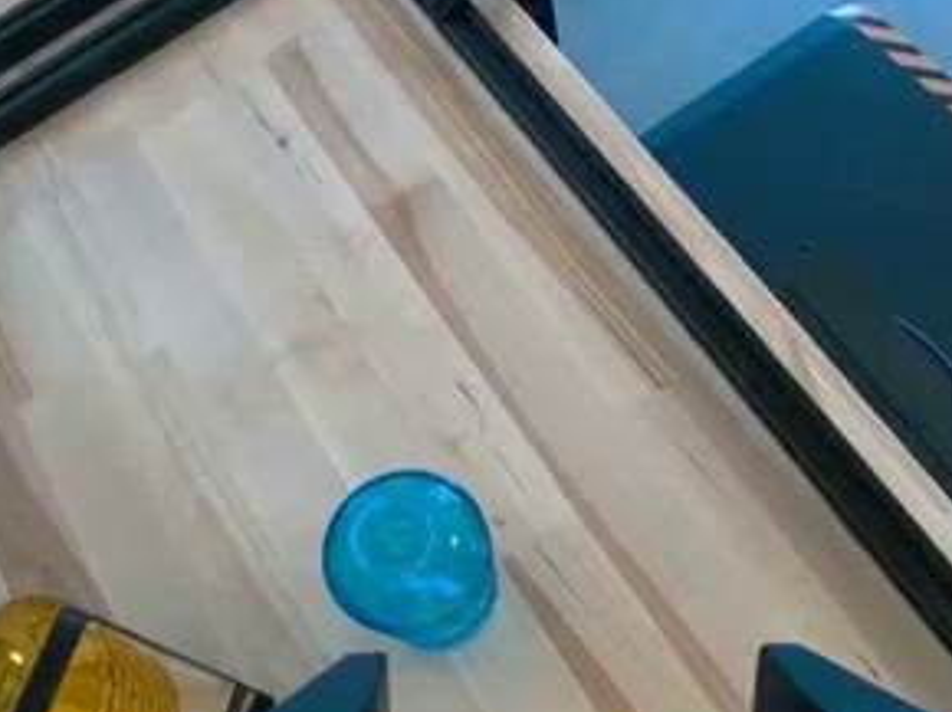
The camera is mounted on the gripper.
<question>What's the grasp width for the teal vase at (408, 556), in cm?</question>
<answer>7.0</answer>
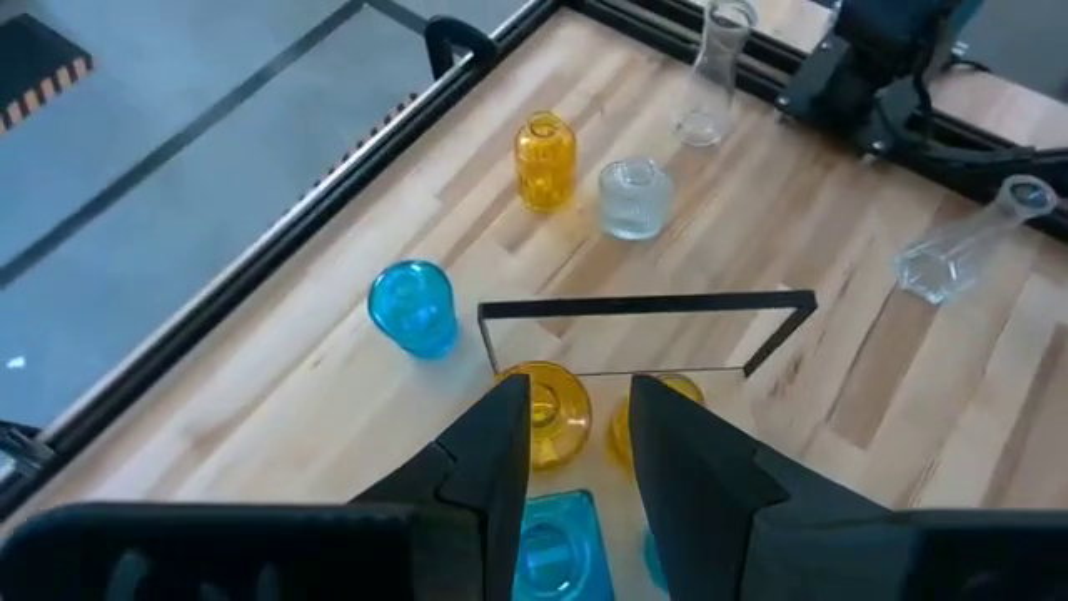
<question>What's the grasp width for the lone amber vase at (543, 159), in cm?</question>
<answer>5.9</answer>
